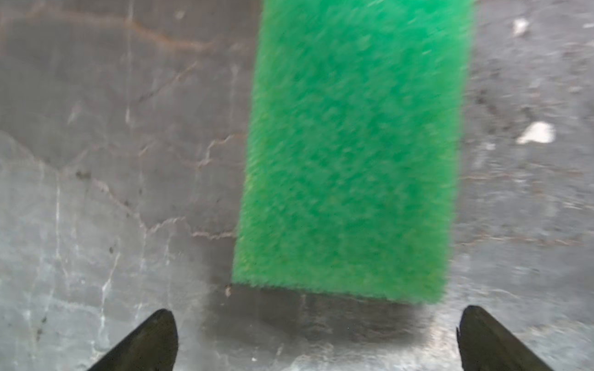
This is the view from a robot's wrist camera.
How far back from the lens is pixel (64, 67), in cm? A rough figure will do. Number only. 12
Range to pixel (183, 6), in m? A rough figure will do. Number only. 0.12
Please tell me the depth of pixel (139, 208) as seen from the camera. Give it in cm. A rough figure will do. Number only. 12
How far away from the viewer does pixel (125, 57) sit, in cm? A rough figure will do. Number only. 12
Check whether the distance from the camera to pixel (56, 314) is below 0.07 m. no
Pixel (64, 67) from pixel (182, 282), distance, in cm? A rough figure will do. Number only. 9
